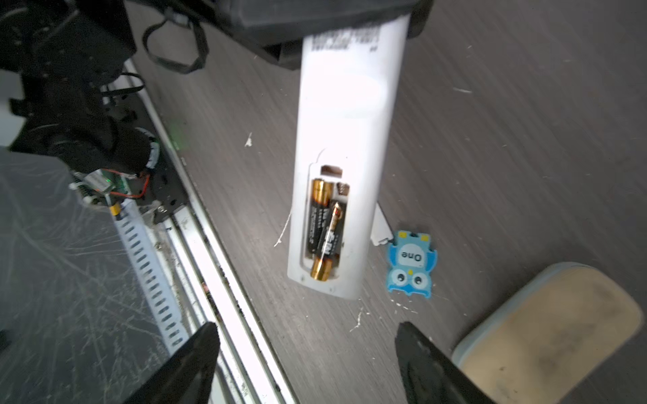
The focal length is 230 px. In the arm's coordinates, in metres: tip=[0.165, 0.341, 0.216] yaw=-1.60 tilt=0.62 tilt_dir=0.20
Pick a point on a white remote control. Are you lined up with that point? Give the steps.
White remote control: pixel (349, 104)
Where the gripper would land if lowered vertically: (331, 267)
Offset right in the picture: about 0.020 m
Offset up in the picture: about 0.096 m
Picture right, in the arm's axes = (cos(yaw), sin(yaw)) = (cos(-1.60), sin(-1.60)) = (-0.029, -1.000)
Picture up, in the arm's axes = (-sin(yaw), cos(yaw)) = (1.000, -0.029)
Move = offset right * picture right + offset up * picture up = 0.020 * (-0.029, -1.000) + 0.096 * (1.000, -0.029) = (0.095, -0.023) m
Target = tip + move = (0.165, 0.341) + (0.095, -0.023) = (0.260, 0.318) m
Length of the move = sqrt(0.095^2 + (-0.023)^2) = 0.098 m
Lined up (within 0.02 m)? 0.098 >= 0.02, so no
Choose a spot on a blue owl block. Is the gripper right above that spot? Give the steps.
Blue owl block: pixel (411, 266)
Where the gripper would land if lowered vertically: (331, 267)
Offset right in the picture: about 0.094 m
Offset up in the picture: about 0.005 m
Picture right, in the arm's axes = (cos(yaw), sin(yaw)) = (cos(-1.60), sin(-1.60)) = (-0.029, -1.000)
Picture up, in the arm's axes = (-sin(yaw), cos(yaw)) = (1.000, -0.029)
Move = offset right * picture right + offset up * picture up = 0.094 * (-0.029, -1.000) + 0.005 * (1.000, -0.029) = (0.002, -0.094) m
Target = tip + move = (0.165, 0.341) + (0.002, -0.094) = (0.167, 0.247) m
Length of the move = sqrt(0.002^2 + (-0.094)^2) = 0.094 m
Lined up (within 0.02 m)? 0.094 >= 0.02, so no
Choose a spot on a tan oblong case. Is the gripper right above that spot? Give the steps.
Tan oblong case: pixel (546, 332)
Where the gripper would land if lowered vertically: (331, 267)
Offset right in the picture: about 0.210 m
Offset up in the picture: about -0.049 m
Picture right, in the arm's axes = (cos(yaw), sin(yaw)) = (cos(-1.60), sin(-1.60)) = (-0.029, -1.000)
Picture up, in the arm's axes = (-sin(yaw), cos(yaw)) = (1.000, -0.029)
Move = offset right * picture right + offset up * picture up = 0.210 * (-0.029, -1.000) + (-0.049) * (1.000, -0.029) = (-0.055, -0.209) m
Target = tip + move = (0.165, 0.341) + (-0.055, -0.209) = (0.110, 0.132) m
Length of the move = sqrt((-0.055)^2 + (-0.209)^2) = 0.216 m
Lined up (within 0.02 m)? 0.216 >= 0.02, so no
